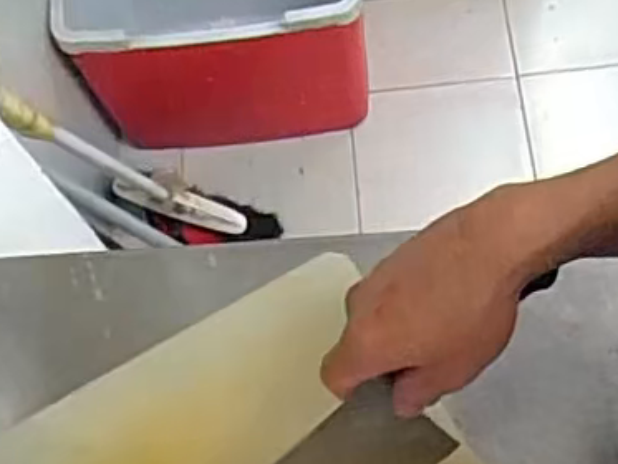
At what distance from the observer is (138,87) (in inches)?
59.15

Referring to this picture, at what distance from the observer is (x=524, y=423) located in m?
0.555

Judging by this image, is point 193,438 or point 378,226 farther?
point 378,226

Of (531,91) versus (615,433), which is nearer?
(615,433)

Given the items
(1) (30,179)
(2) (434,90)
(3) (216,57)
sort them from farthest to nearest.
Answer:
1. (2) (434,90)
2. (3) (216,57)
3. (1) (30,179)

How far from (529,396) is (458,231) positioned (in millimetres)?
169

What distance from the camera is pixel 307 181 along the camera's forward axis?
5.394 feet

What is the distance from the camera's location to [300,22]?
4.393ft

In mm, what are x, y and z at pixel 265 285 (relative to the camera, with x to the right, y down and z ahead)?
(-27, 34, 603)

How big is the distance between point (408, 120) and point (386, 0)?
0.256m

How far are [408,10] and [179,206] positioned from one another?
0.613 metres

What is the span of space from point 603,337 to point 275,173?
43.36 inches

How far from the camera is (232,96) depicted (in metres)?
1.538

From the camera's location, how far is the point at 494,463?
21.53 inches

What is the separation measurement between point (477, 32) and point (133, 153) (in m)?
0.704

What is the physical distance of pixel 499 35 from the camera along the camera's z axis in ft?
5.937

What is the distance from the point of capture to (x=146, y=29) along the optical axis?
5.525 feet

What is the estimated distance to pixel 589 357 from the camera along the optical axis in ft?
1.868

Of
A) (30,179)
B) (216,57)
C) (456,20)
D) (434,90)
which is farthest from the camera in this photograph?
(456,20)

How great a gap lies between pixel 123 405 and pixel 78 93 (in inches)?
44.39

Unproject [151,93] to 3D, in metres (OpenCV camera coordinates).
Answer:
(-0.254, -0.224, 1.521)

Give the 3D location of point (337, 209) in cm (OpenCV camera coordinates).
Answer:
(5.1, -4.0, 167.0)

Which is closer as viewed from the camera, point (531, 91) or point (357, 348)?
point (357, 348)
